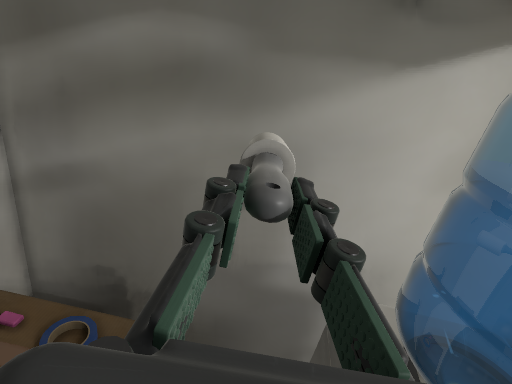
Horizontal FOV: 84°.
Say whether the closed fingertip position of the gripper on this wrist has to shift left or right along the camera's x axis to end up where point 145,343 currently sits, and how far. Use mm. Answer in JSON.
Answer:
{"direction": "left", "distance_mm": 33}

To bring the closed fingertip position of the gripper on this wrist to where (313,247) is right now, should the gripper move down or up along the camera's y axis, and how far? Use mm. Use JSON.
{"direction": "down", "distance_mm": 18}

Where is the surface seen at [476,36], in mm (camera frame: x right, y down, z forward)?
(402, -283, 519)

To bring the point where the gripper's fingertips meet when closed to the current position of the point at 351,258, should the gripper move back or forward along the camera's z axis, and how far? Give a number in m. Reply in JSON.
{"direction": "back", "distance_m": 0.061}

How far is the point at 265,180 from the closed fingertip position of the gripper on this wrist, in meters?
0.015

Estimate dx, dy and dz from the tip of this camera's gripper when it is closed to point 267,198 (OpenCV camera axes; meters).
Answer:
(-0.002, -0.003, -0.025)

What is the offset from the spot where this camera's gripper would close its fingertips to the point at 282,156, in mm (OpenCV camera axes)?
(17, -38, 88)

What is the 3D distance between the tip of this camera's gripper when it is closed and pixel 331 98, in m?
0.493

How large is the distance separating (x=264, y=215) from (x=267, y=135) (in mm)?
167

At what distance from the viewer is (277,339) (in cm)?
90.5

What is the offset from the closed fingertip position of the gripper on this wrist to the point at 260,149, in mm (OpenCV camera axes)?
(-3, -44, 87)

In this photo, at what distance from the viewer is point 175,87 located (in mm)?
628

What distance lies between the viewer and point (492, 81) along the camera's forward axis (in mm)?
544

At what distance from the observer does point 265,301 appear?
0.847 metres

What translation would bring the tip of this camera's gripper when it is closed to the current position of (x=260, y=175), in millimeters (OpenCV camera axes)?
(-5, -16, 4)

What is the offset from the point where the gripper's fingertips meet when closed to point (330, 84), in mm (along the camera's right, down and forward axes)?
(145, -226, 413)

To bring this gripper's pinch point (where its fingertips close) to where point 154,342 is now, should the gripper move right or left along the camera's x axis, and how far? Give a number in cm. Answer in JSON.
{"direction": "left", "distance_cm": 3.1}

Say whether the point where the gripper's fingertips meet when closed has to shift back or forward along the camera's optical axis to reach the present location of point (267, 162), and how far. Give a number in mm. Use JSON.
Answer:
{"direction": "forward", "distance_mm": 63}
